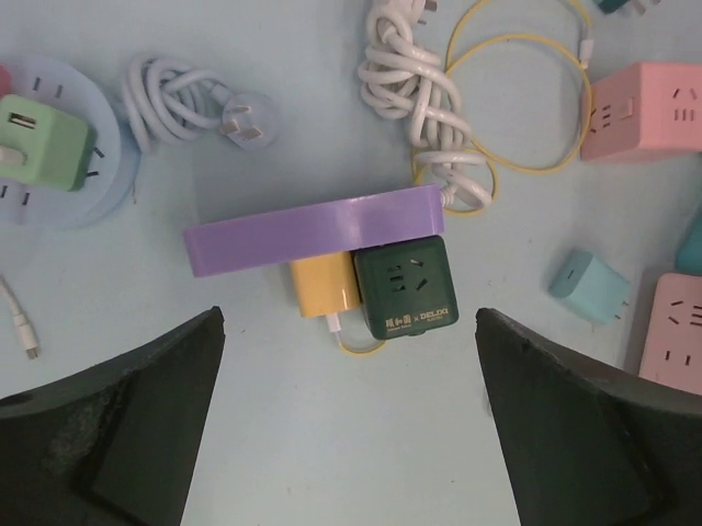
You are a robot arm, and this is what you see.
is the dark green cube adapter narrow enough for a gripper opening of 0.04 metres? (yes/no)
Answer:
no
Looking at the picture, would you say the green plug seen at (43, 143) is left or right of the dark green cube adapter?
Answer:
left
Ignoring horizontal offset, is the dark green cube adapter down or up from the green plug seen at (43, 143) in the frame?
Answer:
down
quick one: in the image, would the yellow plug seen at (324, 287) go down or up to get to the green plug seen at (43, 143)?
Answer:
up
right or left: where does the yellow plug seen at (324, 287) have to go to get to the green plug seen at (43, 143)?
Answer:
left
